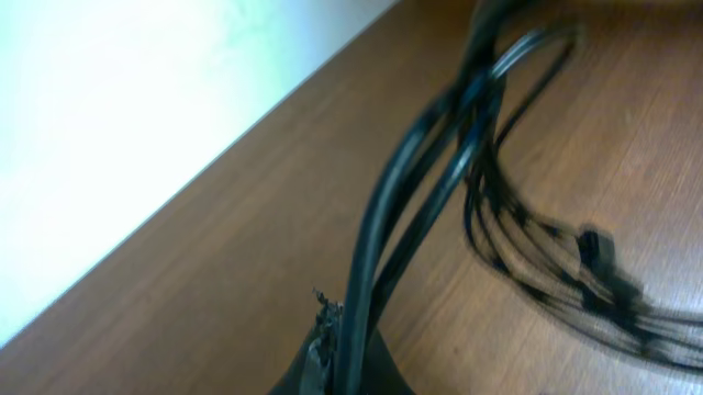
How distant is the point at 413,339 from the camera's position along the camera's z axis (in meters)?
0.327

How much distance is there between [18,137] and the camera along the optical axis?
0.379 metres

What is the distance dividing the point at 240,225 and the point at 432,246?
0.249 meters

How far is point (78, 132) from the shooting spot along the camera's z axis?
16.47 inches

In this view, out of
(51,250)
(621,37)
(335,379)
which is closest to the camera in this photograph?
(335,379)

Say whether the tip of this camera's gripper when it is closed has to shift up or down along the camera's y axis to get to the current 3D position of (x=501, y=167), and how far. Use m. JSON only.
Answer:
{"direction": "up", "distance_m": 0.070}

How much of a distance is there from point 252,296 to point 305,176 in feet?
0.586

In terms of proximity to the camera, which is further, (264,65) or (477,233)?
(264,65)

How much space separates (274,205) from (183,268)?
136 mm

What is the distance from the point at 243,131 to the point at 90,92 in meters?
0.218

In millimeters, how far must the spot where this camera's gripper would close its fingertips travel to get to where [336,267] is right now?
302

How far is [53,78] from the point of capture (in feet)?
1.260

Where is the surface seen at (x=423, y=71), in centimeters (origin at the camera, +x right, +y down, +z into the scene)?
(11.6, -20.6, 58.1)

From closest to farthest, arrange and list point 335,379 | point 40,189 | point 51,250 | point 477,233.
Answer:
point 335,379, point 477,233, point 40,189, point 51,250

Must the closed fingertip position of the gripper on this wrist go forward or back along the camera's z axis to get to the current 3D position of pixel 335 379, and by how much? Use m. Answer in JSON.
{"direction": "back", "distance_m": 0.035}

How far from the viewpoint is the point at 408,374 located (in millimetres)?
309

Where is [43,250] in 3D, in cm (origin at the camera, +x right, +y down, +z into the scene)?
(-38.0, 6.5, 43.4)

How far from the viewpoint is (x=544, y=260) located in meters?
0.342

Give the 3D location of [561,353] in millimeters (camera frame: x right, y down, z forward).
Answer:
(173, 128, 291)

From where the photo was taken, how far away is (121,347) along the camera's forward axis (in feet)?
1.303

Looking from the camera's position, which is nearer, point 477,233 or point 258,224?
point 477,233

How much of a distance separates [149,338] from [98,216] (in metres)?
0.187

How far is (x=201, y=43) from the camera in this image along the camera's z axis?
488mm

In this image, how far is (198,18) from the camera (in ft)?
1.555

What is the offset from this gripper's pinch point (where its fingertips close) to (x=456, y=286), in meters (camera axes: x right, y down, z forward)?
(0.103, 0.053, 0.252)

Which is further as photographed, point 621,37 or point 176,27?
point 621,37

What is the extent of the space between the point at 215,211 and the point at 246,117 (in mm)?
176
